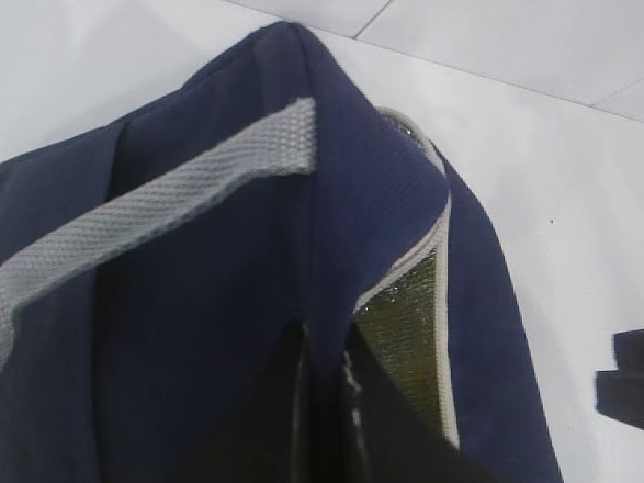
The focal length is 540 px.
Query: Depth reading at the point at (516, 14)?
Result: The camera is 0.521 metres from the point at (516, 14).
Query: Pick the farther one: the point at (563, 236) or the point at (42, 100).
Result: I'd go with the point at (563, 236).
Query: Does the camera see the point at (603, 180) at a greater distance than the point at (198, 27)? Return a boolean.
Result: True
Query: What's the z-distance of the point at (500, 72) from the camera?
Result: Roughly 0.621 metres.
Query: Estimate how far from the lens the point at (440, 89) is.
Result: I'd say 0.572 metres.
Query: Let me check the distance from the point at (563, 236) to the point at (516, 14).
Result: roughly 0.245 metres
